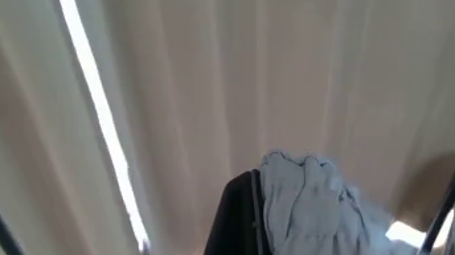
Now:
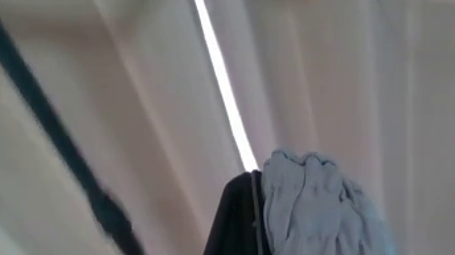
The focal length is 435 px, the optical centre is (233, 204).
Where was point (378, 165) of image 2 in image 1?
[224, 92]
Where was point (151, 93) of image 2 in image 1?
out of view
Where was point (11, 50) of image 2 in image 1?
out of view
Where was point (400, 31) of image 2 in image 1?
out of view
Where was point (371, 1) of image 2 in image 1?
out of view
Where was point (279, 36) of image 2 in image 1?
out of view
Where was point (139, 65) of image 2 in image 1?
out of view
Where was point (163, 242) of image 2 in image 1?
out of view
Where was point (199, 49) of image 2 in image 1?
out of view
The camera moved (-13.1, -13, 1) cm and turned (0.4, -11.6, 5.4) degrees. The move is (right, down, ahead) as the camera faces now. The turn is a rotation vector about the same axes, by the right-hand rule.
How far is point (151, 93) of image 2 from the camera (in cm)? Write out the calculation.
In image 1: out of view, so can't triangulate
Depth by eye ≈ 62.6 cm
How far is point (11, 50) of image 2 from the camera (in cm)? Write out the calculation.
In image 1: out of view, so can't triangulate
Depth by eye ≈ 40.2 cm
